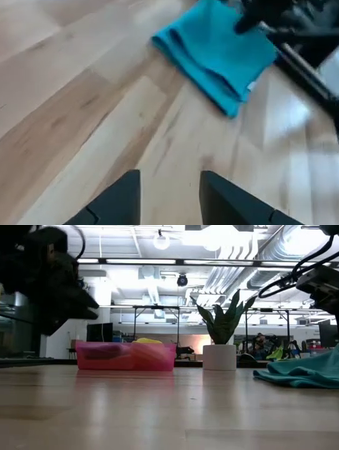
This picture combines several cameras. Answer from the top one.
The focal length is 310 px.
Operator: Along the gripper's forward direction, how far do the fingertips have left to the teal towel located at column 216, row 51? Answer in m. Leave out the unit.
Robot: 0.342
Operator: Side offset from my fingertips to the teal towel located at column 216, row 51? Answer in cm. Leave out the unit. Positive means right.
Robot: +8.5
